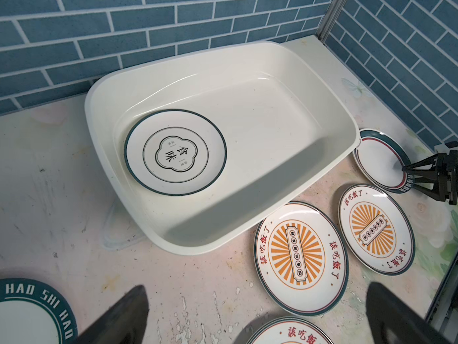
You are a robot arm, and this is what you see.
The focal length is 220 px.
Which side of the fingers is the ringed plate near 174,143 on, and how far over? Roughly is fine. Left by 15 cm
Which side of the fingers is the lettered plate near 300,256 on, and how far over? Roughly is fine. Right by 9 cm
tcp to the lettered plate near 300,256 along the approach axis, how far
Roughly is fine. 23 cm
